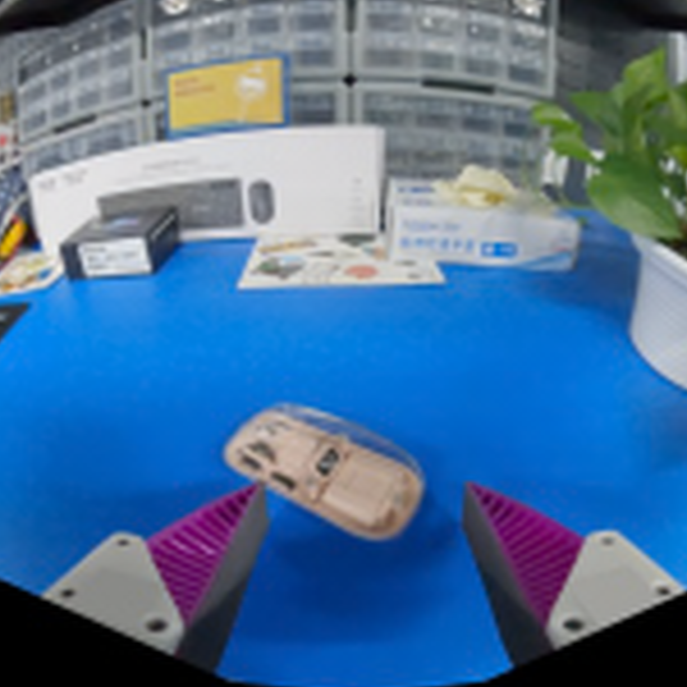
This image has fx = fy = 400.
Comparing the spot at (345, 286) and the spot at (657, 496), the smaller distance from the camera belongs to the spot at (657, 496).
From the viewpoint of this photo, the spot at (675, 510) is 169 millimeters away.
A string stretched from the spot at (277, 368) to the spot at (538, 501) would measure 201 millimeters.
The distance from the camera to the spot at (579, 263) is 454 millimeters.
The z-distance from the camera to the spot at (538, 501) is 196 millimeters.
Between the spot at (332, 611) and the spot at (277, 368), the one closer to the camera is the spot at (332, 611).
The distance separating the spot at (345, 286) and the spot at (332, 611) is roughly 302 millimeters.
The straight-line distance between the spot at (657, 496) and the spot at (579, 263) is 358 millimeters.
